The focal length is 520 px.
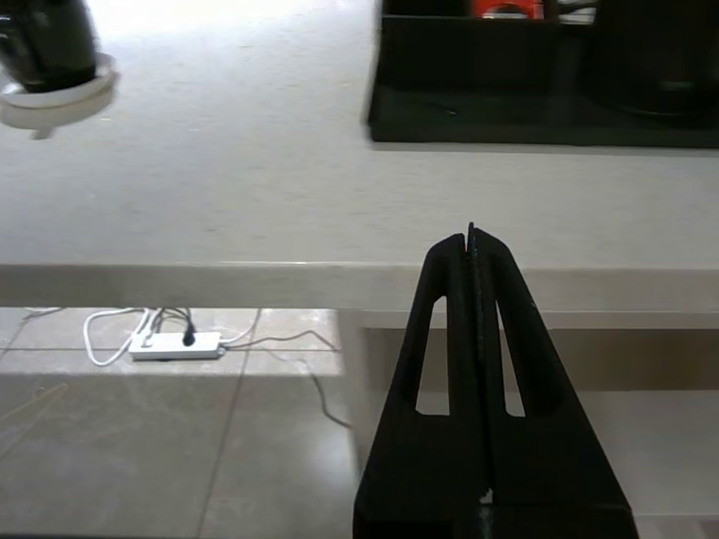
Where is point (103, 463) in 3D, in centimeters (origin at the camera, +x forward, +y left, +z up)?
(116.4, 53.2, -40.8)

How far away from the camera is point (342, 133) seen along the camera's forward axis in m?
0.406

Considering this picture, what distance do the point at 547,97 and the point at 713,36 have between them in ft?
0.449

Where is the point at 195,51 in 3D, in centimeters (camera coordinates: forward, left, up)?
(52.4, 15.6, 21.0)

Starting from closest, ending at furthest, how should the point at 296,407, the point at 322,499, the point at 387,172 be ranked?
the point at 387,172
the point at 322,499
the point at 296,407

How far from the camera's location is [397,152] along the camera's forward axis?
15.22 inches

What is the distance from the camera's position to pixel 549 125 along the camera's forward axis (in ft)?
1.263

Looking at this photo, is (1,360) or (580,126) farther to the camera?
(1,360)

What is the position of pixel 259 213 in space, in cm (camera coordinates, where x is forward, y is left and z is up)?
(34.0, 6.2, 3.5)

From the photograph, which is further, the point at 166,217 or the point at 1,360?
the point at 1,360

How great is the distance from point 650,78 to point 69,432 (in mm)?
1306

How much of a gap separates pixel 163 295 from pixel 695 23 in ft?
1.406

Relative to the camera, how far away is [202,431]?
1196 mm

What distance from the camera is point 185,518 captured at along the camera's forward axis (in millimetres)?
1067

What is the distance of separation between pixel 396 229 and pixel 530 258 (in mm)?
84

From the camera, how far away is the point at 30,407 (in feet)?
4.215

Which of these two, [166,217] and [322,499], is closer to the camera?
[166,217]

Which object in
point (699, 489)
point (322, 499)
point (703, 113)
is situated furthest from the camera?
point (322, 499)

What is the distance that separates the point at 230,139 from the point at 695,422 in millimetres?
640

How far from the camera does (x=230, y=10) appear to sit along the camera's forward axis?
60.6 cm

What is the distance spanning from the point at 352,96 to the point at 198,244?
0.667 ft

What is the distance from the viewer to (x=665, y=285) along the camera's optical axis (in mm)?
289

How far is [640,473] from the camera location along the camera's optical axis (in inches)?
23.09
